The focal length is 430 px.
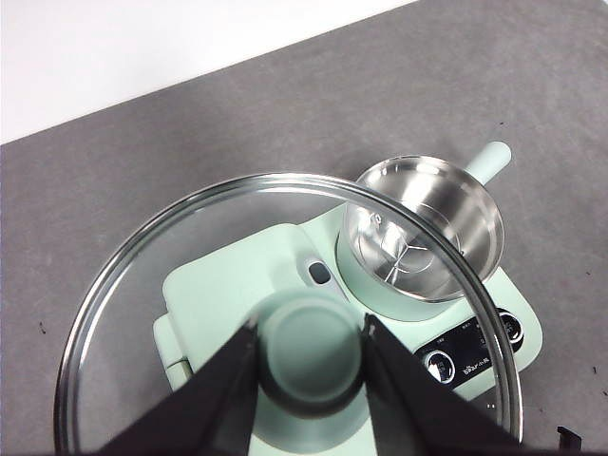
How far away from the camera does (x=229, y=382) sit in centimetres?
8.8

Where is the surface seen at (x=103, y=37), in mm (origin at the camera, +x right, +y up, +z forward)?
(-259, 238, 540)

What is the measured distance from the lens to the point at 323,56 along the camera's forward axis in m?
0.705

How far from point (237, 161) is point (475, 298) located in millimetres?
487

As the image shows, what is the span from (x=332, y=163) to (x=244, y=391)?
1.749 feet

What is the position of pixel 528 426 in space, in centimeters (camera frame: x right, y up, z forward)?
(24.0, -21.8, 47.8)

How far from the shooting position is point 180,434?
71 millimetres

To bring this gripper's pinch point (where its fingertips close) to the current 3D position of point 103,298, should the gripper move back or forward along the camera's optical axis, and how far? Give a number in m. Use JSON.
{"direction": "forward", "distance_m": 0.028}

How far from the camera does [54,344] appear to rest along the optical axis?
489mm

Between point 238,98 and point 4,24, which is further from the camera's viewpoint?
point 238,98

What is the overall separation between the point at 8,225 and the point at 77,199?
0.087m

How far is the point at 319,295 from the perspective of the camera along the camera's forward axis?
11.5 cm

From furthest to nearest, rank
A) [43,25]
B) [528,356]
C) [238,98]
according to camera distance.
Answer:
[238,98]
[43,25]
[528,356]

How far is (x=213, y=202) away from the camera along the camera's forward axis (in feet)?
0.554

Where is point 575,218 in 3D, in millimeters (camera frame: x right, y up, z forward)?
(364, 14, 599)

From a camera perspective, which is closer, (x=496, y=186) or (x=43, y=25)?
(x=43, y=25)

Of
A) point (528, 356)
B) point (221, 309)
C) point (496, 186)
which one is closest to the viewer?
point (221, 309)

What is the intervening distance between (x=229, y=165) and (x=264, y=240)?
18.4cm

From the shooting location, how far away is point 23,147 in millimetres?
598

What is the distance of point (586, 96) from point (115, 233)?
741 mm

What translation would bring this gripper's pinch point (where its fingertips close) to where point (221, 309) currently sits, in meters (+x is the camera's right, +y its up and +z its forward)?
(-0.090, -0.050, 0.304)

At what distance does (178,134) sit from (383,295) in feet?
1.273

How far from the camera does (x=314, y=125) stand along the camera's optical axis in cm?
64.1

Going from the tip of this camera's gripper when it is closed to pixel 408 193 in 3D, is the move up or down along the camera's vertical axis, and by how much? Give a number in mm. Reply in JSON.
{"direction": "up", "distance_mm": 68}

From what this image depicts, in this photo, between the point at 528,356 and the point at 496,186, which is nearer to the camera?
the point at 528,356

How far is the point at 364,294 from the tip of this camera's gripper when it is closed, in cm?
32.3

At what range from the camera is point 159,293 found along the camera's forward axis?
521 mm
